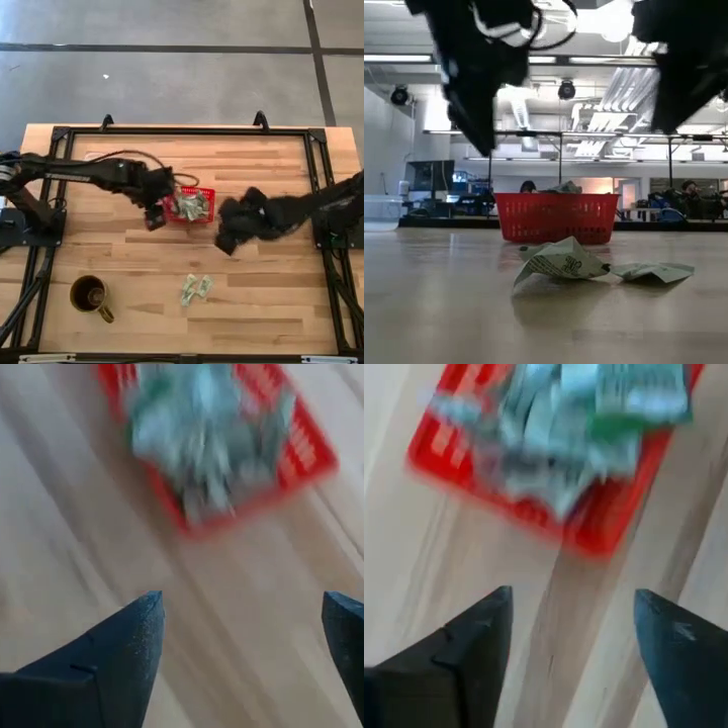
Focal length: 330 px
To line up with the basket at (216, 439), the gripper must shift left.
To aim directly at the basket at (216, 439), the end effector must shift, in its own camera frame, up.
